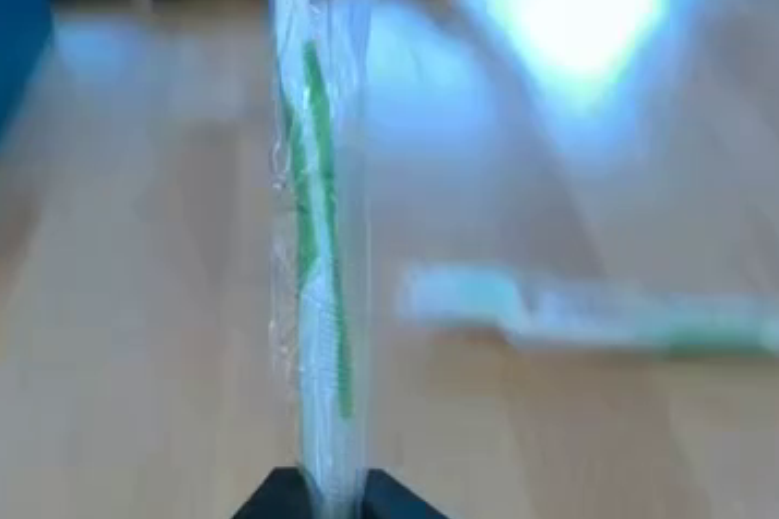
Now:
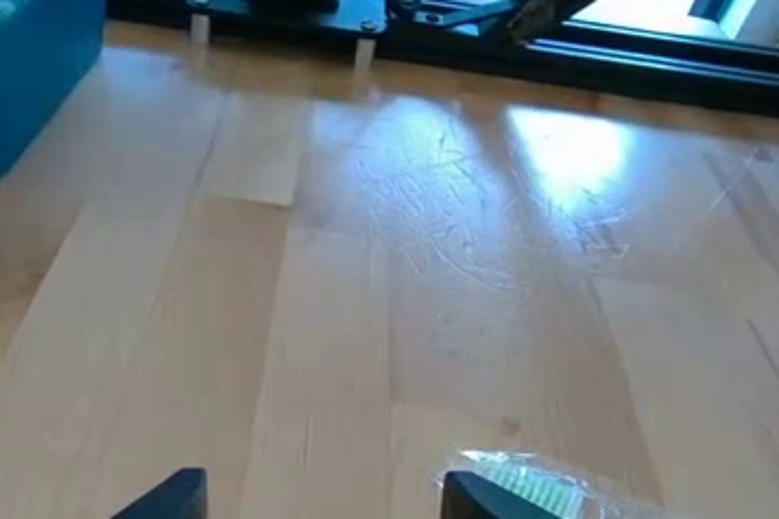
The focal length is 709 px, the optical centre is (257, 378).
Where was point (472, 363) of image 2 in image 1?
[422, 216]
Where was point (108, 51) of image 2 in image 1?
[65, 27]
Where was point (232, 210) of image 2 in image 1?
[191, 139]
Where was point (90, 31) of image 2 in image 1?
[37, 18]
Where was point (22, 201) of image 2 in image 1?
[8, 175]
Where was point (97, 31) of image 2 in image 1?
[44, 16]
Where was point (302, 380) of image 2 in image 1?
[268, 264]
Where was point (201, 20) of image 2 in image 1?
out of view
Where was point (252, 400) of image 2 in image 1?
[225, 289]
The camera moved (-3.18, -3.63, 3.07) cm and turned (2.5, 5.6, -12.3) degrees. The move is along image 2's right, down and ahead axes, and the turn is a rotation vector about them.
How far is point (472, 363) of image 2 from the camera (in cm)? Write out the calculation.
Match in image 1: (422, 216)
Lens distortion: small
Without the rotation = (422, 216) rotated by (-2.5, -5.6, 12.3) degrees = (376, 281)
Parallax in x = 376 − 472 = -96 px
Pixels from centre = 376 − 257 = 119 px
Depth = (focal length × move right − pixels from centre × move ahead) / parallax = (709 × (-3.18) − 119 × 3.07) / (-96) = (-2254.62 − 365.33) / (-96) = -2619.95 / (-96) = 27.3 cm
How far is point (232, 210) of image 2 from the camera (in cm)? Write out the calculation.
Match in image 1: (191, 139)
Lens distortion: small
Without the rotation = (191, 139) rotated by (-2.5, -5.6, 12.3) degrees = (172, 155)
Parallax in x = 172 − 232 = -60 px
Pixels from centre = 172 − 257 = -85 px
Depth = (focal length × move right − pixels from centre × move ahead) / parallax = (709 × (-3.18) − (-85) × 3.07) / (-60) = (-2254.62 − (-260.95)) / (-60) = -1993.67 / (-60) = 33.2 cm
